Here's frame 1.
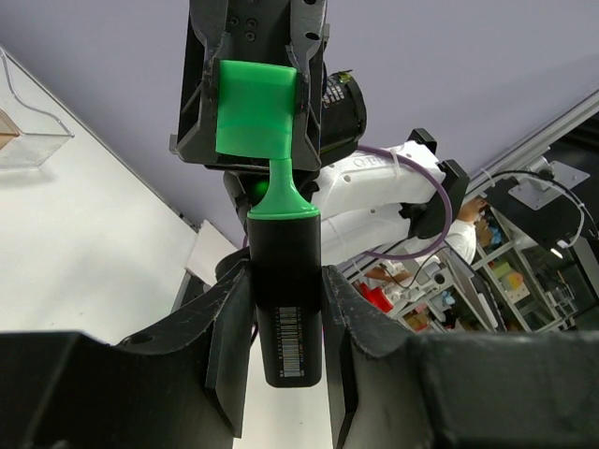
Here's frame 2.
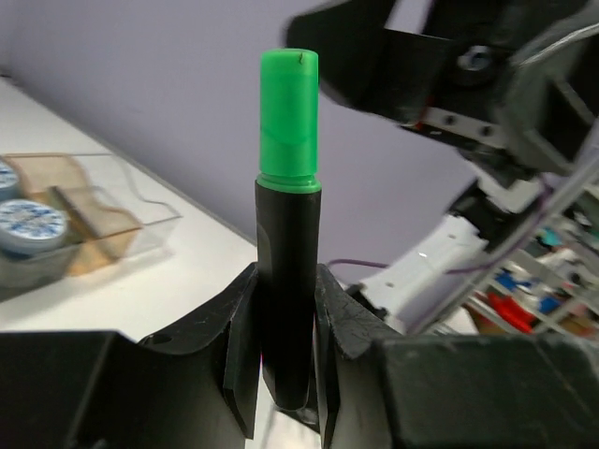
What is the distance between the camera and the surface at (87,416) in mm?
36

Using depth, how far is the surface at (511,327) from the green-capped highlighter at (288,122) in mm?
1458

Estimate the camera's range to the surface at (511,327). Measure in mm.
1288

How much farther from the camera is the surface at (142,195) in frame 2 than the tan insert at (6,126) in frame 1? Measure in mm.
283

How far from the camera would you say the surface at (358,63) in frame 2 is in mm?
205

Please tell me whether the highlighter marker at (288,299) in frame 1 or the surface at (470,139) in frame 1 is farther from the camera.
surface at (470,139) in frame 1

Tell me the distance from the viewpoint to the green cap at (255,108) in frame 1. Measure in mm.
122

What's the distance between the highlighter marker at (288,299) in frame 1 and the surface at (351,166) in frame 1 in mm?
259

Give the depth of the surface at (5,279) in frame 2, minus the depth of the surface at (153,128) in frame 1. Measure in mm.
-315

